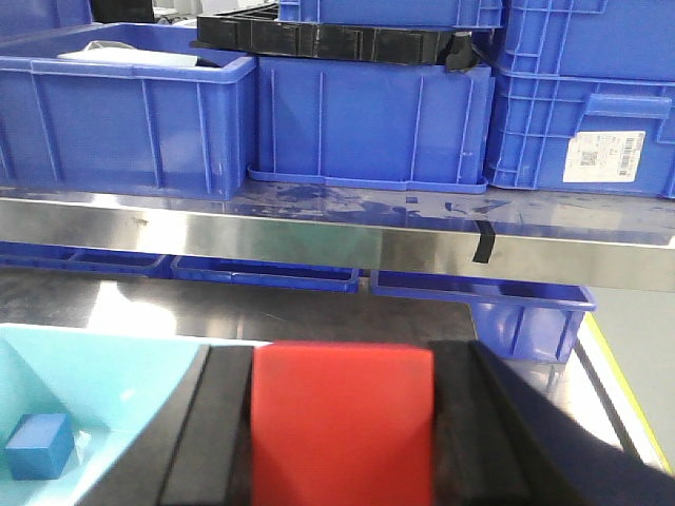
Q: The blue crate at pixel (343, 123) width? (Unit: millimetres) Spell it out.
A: one hundred seventy millimetres
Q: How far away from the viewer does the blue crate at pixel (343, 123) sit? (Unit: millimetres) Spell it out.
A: seven hundred thirty-seven millimetres
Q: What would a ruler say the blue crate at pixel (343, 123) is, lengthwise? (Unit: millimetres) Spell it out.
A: three hundred twenty-two millimetres
